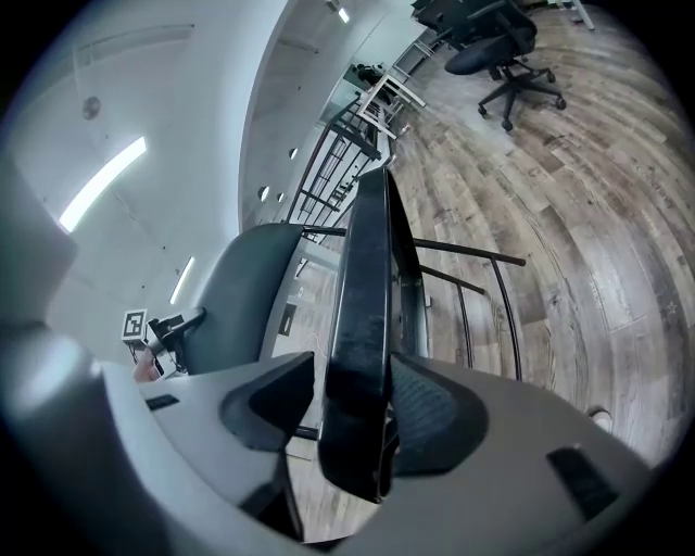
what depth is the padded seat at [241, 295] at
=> 36.7 cm.
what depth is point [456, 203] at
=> 85.9 cm.
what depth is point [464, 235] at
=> 75.8 cm.
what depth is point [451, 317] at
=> 68.6 cm.
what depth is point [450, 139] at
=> 104.0 cm.
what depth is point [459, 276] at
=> 71.6 cm.
